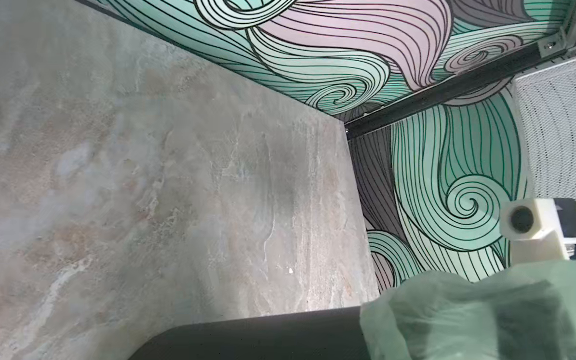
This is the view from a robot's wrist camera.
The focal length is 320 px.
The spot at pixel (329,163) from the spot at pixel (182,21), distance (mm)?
I get 342 mm.
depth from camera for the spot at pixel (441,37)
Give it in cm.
It's about 56.0 cm away.
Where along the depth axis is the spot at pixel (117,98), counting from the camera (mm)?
About 282 mm from the camera.
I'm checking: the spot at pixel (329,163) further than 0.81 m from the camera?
no
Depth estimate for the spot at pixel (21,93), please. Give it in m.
The depth is 0.218 m.
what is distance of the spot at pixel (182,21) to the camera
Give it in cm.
Estimated at 36.9 cm.
